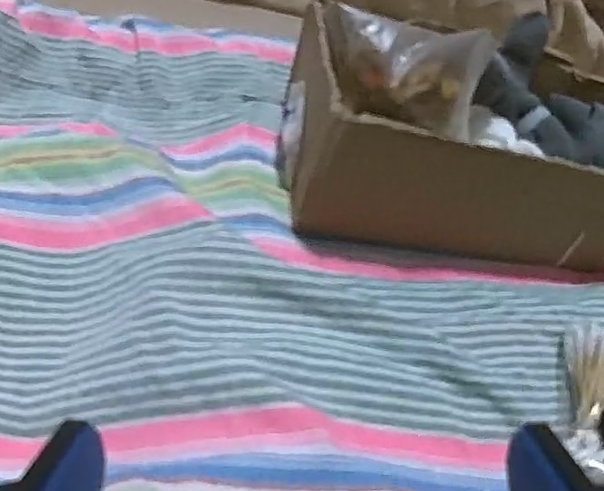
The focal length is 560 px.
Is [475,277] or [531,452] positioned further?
[475,277]

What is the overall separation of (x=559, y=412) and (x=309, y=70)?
193 millimetres

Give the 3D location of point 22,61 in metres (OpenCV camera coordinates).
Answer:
(-0.165, -0.112, 0.288)

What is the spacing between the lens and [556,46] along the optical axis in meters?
0.514

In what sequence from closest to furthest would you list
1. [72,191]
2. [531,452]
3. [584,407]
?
[531,452] → [584,407] → [72,191]

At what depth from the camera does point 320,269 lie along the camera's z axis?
9.15 inches

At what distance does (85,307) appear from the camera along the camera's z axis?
0.200 m

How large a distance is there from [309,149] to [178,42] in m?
0.147

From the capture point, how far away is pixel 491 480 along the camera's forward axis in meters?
0.184

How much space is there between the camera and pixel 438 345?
0.211 meters

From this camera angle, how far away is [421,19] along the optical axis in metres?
0.498

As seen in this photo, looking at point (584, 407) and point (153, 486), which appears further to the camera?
point (584, 407)

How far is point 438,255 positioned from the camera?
0.259 metres

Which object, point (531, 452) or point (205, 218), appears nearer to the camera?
point (531, 452)

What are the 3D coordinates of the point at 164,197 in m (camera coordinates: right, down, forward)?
(-0.058, -0.021, 0.228)

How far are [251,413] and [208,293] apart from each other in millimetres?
50

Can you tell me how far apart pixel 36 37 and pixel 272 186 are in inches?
7.13

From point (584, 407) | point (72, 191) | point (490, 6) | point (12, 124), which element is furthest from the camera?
point (490, 6)

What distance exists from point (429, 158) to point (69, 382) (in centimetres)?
16.0

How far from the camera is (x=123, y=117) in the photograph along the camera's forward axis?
0.999 ft

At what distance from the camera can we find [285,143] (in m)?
0.267

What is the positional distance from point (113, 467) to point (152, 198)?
115 millimetres

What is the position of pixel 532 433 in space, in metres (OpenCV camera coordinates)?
(0.047, 0.038, 0.102)
